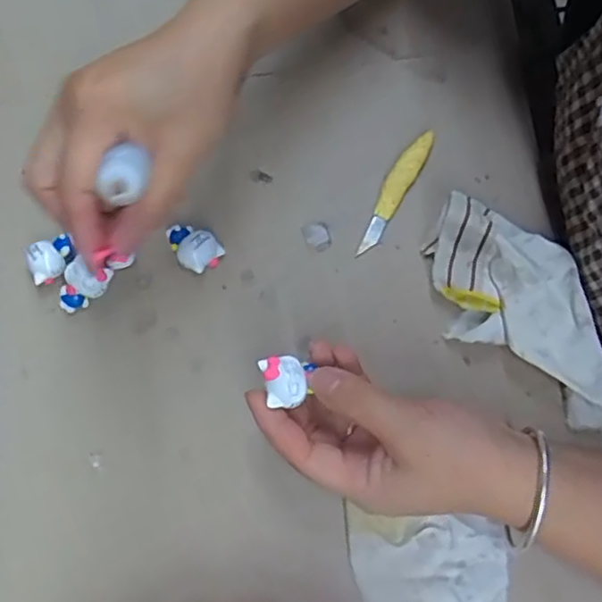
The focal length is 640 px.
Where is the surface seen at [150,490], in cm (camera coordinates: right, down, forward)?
(-8.8, 11.1, 37.5)

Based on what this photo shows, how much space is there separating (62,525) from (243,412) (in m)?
0.119

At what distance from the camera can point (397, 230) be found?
406 millimetres

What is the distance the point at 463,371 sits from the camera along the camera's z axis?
0.383m

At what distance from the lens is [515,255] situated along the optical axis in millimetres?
360

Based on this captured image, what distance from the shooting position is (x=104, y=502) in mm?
370

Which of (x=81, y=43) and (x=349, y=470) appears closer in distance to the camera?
(x=349, y=470)

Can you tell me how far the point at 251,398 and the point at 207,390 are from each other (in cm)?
7.4

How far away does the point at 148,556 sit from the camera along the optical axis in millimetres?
364

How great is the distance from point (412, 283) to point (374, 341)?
44 mm

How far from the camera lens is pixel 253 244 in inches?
16.01

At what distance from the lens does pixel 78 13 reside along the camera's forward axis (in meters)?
0.500

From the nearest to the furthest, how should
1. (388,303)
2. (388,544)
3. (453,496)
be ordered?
(453,496) → (388,544) → (388,303)

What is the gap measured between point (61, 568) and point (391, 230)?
276mm

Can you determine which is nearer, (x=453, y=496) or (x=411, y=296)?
(x=453, y=496)

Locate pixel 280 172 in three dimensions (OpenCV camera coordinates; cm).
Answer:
(-1.3, -8.4, 42.0)

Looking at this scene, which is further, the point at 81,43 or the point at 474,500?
the point at 81,43

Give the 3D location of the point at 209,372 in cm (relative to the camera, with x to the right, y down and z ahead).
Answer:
(-5.6, 4.3, 39.0)

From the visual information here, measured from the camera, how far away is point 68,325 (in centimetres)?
39.4

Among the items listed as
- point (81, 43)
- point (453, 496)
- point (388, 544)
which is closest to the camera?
point (453, 496)

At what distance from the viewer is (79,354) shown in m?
0.392

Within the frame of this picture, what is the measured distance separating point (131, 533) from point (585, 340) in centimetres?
28.1

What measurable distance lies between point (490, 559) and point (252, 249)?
0.749 feet
